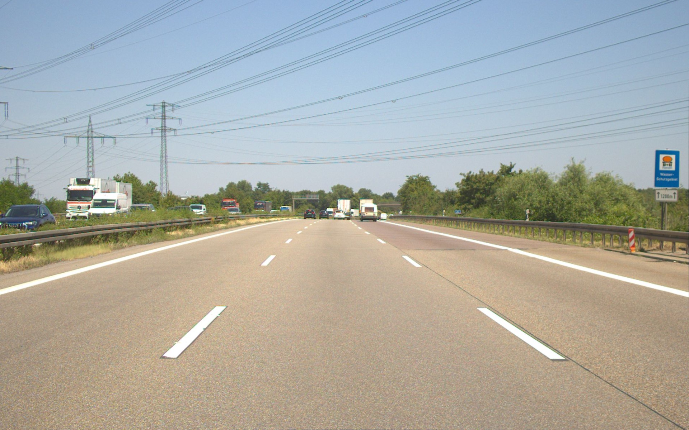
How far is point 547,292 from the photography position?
20.9 metres

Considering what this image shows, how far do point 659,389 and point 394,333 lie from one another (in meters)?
4.70

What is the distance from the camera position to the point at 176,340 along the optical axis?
13.4 m

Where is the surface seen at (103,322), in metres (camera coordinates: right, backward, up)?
(-2.96, -15.21, -1.38)

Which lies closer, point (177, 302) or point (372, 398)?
point (372, 398)

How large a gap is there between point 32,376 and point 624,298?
11.6m

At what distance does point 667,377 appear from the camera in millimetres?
10757

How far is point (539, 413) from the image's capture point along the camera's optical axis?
29.2ft

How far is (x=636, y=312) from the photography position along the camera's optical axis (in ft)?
56.8

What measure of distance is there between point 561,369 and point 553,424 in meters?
2.89

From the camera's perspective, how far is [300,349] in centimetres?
1265

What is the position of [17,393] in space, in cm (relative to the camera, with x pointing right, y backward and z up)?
(-253, -958, -142)

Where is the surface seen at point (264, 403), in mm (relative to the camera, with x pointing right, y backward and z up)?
(-594, -9351, -1459)

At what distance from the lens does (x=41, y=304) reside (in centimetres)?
1775

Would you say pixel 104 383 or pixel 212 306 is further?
pixel 212 306

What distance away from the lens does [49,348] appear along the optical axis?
41.1 feet

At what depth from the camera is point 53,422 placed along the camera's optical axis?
27.4 feet

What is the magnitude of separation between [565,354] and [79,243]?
26.5 metres

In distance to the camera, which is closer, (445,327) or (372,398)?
(372,398)

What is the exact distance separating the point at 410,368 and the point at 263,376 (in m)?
1.45

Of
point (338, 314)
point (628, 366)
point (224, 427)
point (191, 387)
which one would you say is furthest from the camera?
point (338, 314)

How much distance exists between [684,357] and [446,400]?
3.88 m

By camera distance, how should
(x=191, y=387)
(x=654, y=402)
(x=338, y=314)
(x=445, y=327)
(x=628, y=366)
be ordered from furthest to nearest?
(x=338, y=314) > (x=445, y=327) > (x=628, y=366) > (x=191, y=387) > (x=654, y=402)
